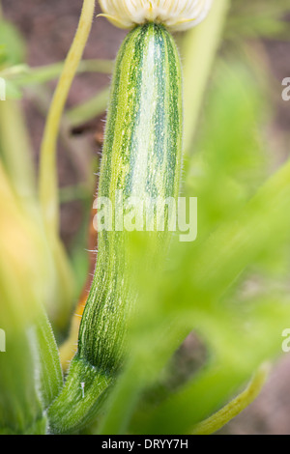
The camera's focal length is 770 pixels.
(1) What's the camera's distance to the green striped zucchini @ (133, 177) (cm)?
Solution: 37.0 centimeters
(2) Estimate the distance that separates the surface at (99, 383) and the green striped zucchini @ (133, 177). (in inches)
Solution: 4.0 inches
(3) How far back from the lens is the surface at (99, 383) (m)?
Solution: 0.377 meters
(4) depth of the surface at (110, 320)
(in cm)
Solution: 36.9 centimeters
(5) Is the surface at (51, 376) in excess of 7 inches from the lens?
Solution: Yes
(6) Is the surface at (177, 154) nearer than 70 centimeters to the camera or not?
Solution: Yes
